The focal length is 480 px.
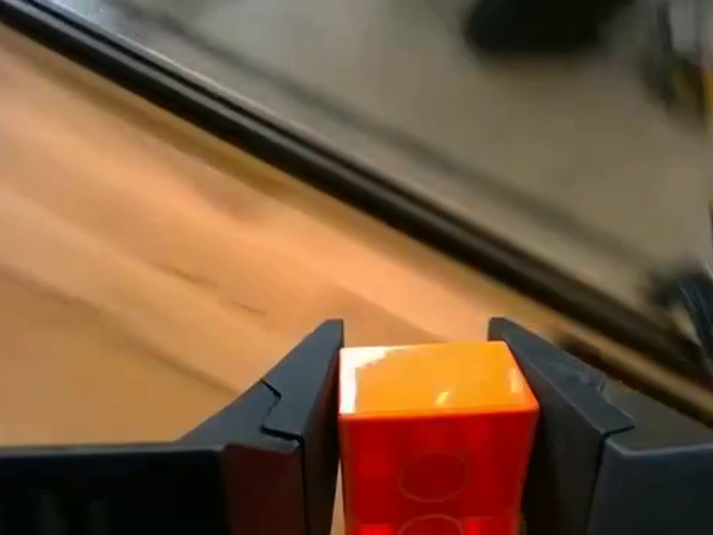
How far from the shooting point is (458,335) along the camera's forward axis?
0.263 metres

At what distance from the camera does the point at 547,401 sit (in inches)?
2.97

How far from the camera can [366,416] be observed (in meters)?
0.071

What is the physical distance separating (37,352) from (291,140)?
177mm

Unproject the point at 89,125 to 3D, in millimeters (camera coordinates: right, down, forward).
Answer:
(-160, -86, 298)

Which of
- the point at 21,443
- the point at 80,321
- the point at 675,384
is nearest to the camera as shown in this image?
the point at 21,443

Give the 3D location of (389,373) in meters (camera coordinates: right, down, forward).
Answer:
(0.006, 0.017, 0.079)

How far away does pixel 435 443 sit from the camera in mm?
73

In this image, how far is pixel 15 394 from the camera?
20.3 centimetres

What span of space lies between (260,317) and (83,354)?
0.256 feet

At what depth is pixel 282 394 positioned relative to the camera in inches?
2.84

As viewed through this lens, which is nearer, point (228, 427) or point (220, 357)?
point (228, 427)

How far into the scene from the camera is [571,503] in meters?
0.069

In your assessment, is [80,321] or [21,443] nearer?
[21,443]

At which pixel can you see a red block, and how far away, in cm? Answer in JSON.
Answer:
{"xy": [430, 424], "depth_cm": 7.2}

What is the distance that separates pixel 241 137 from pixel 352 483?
0.270 meters

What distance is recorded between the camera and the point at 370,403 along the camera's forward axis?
73 mm
